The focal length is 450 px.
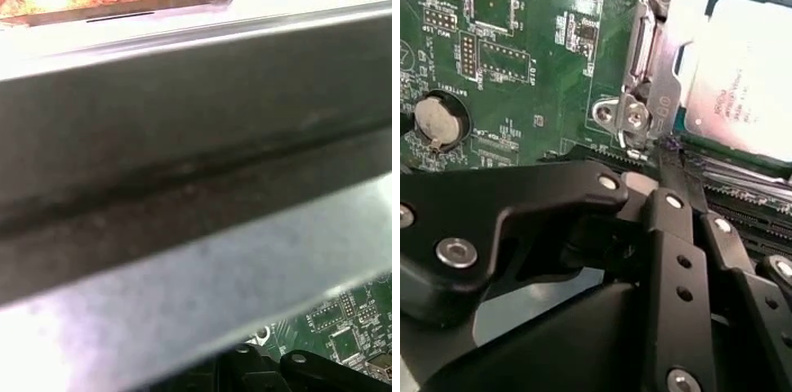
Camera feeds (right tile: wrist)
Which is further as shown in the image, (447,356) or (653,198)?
(653,198)

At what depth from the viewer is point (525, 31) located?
154 millimetres

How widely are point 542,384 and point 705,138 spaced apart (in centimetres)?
10.2

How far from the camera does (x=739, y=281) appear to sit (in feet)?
0.31

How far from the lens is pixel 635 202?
0.382 feet

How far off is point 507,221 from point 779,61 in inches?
3.43

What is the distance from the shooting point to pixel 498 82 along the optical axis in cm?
16.9

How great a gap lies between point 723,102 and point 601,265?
0.06 metres

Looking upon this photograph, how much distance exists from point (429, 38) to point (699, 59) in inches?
3.99

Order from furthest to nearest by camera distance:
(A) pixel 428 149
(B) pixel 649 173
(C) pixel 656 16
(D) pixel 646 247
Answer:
(A) pixel 428 149, (B) pixel 649 173, (C) pixel 656 16, (D) pixel 646 247

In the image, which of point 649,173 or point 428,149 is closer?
point 649,173

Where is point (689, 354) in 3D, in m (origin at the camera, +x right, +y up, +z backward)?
(0.014, -0.024, -0.067)

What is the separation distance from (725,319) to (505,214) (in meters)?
0.05

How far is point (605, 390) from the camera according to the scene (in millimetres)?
66

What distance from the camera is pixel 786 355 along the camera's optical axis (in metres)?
0.07

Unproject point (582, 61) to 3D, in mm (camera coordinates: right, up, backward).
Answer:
(-4, 45, -151)

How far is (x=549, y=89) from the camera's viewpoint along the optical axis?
0.531 ft

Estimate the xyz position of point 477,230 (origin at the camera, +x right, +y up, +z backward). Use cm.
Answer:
(-2.0, -0.6, -7.9)

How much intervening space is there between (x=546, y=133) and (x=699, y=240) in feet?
0.27

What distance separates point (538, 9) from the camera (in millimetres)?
148

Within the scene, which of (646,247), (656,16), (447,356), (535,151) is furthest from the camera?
(535,151)

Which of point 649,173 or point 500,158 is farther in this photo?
point 500,158

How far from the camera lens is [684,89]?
136 mm
